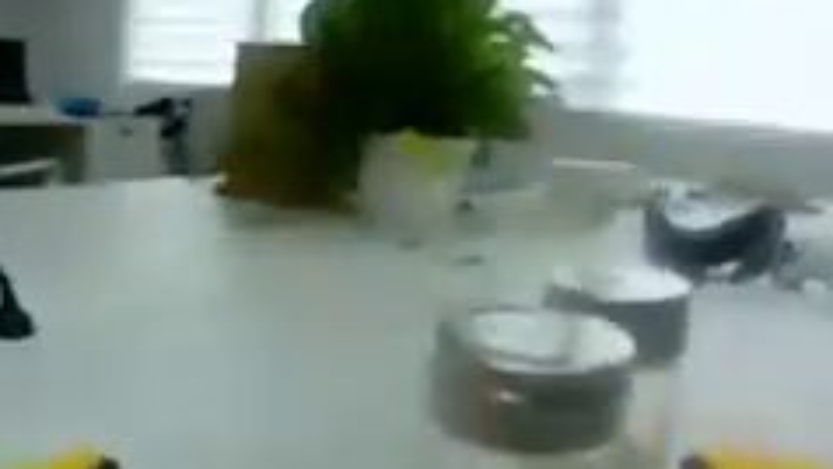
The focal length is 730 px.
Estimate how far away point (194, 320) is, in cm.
54.9
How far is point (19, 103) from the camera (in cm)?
308.8
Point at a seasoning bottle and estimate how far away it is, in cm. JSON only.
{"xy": [530, 383], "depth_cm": 16.8}
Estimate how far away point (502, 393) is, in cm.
16.8
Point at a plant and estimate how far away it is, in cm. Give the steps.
Position in the image: (428, 50)
Endpoints: (313, 93), (540, 33)
Apparent size = √((540 − 313)² + (93 − 33)²) = 235 px
Real size ≈ 34.3 cm
Depth = focal length × real size ÷ apparent size = 730 × 34.3 ÷ 235 = 106.5 cm
